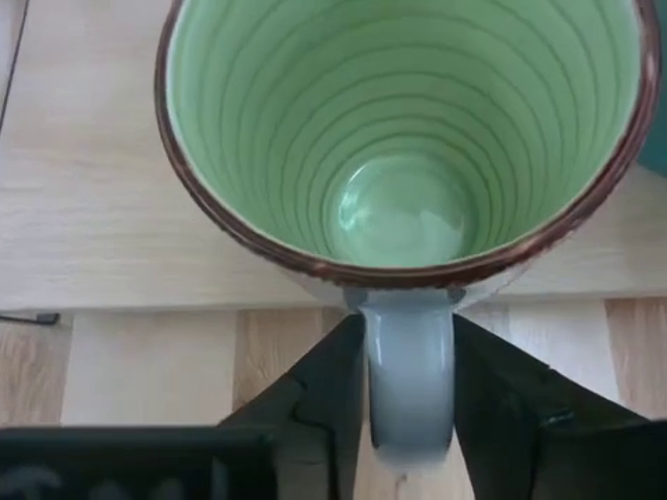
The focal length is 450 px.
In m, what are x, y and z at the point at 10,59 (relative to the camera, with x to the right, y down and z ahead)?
(-0.202, -0.120, 0.293)

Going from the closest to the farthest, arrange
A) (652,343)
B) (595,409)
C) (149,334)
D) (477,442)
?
(595,409) < (477,442) < (652,343) < (149,334)

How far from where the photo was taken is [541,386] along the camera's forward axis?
66mm

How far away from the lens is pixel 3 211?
0.676 feet

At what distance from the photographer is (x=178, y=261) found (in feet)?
0.62

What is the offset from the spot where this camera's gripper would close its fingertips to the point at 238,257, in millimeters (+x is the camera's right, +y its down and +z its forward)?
(-55, -16, 76)

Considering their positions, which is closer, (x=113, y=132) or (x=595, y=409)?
(x=595, y=409)

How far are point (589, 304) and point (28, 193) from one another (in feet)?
0.85

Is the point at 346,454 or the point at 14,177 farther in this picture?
the point at 14,177

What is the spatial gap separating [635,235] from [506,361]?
12.3 centimetres

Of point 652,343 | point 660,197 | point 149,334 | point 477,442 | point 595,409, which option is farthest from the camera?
point 149,334

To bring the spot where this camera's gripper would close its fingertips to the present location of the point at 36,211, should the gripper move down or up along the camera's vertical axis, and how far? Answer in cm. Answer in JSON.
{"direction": "up", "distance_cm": 3.6}

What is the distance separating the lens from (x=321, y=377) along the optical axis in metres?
0.07

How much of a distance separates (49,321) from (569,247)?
249 millimetres

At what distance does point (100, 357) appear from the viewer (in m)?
0.23

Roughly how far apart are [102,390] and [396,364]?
0.632 feet

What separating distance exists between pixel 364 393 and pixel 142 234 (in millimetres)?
138

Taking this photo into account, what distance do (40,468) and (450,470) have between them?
189 millimetres

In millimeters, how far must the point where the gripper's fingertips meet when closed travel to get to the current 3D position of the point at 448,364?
20

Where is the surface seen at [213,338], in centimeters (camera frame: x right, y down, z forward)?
(-5.9, 4.3, 22.5)

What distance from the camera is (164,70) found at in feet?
0.28

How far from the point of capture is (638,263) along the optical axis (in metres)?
0.16

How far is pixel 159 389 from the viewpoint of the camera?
8.76 inches

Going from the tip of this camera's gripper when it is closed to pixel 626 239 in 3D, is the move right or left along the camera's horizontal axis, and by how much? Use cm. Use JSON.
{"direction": "right", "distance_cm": 9.3}

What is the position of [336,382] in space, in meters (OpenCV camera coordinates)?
(0.001, 0.021, 0.070)

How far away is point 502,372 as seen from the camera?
0.07 m
